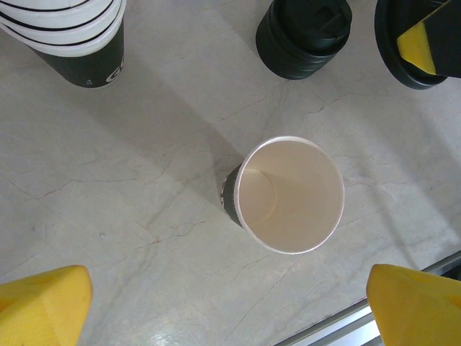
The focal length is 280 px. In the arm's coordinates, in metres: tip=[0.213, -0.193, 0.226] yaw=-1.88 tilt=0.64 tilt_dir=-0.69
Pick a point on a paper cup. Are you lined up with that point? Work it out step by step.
Paper cup: pixel (288, 194)
Where the gripper would land if it went straight down: (174, 233)
Error right in the picture ≈ 0.112 m
Error up in the picture ≈ 0.039 m
Picture right, in the arm's axes = (cos(yaw), sin(yaw)) = (cos(-1.88), sin(-1.88)) = (-0.304, -0.953)
Picture up, in the arm's axes = (-sin(yaw), cos(yaw)) = (0.953, -0.304)
Move = error right × picture right + error up × picture up = 0.112 × (-0.304, -0.953) + 0.039 × (0.953, -0.304) = (0.003, -0.119) m
New position = tip + move = (0.213, -0.193) + (0.003, -0.119) = (0.216, -0.312) m
Length of the move = √(0.003² + (-0.119)²) = 0.119 m
Lined up (within 0.02 m)? 0.119 ≥ 0.02, so no
